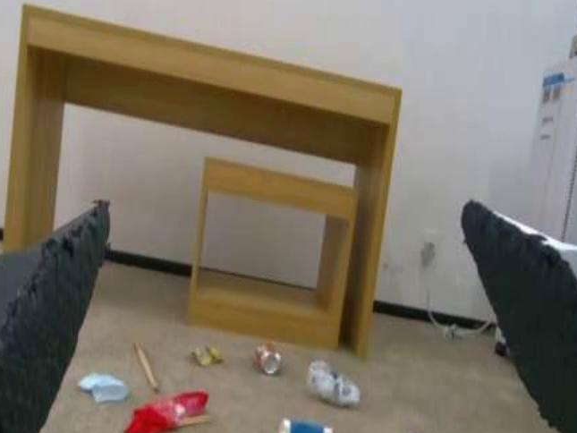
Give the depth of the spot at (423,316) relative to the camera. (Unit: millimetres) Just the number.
2314

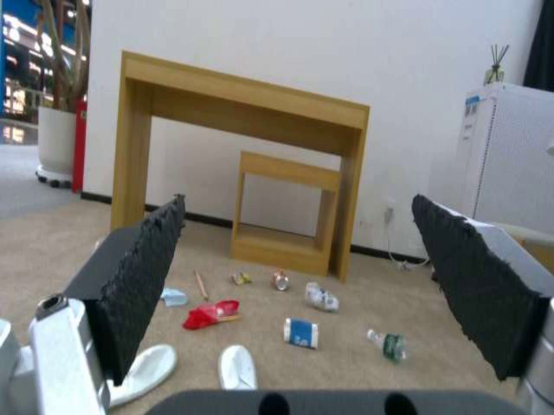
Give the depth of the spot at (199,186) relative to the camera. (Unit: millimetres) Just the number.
2116

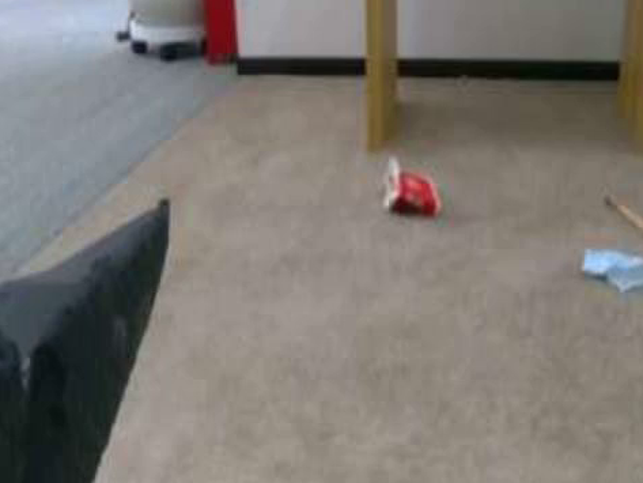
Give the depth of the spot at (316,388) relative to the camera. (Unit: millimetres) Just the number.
871

